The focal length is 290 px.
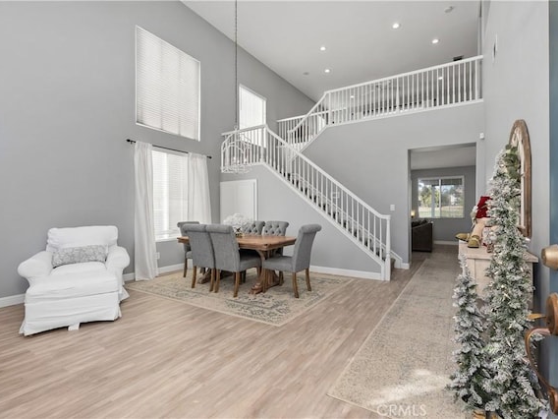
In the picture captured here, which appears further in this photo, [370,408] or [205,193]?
[205,193]

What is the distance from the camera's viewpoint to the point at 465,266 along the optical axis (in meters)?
1.88

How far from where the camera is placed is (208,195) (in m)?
6.57

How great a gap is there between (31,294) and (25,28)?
11.6 ft

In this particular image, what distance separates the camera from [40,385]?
217 cm

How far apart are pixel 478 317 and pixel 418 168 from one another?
1039 cm

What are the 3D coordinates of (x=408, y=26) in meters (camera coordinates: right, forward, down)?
(2.85, 6.39, -4.04)

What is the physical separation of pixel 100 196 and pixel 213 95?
3.53m

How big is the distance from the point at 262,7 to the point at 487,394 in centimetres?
694

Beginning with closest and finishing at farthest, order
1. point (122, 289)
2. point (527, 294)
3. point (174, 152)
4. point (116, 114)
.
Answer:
point (527, 294)
point (122, 289)
point (116, 114)
point (174, 152)

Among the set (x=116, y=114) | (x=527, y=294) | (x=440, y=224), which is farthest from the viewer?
(x=440, y=224)

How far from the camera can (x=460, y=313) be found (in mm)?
1777

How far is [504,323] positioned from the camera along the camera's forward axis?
1521 mm

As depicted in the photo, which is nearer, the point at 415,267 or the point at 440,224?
the point at 415,267

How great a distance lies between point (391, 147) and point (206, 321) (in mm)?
5002

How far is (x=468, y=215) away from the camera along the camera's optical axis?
1007 cm

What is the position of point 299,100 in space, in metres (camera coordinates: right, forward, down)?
(0.71, 10.19, -3.78)

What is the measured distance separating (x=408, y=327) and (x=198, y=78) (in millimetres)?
6308

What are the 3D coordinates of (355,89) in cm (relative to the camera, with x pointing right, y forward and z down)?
(209, 800, -328)

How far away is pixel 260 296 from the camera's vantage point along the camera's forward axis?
4138mm

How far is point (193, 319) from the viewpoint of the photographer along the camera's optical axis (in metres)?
3.37

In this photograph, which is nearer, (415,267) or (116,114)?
(116,114)

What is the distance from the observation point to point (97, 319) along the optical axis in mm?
3271
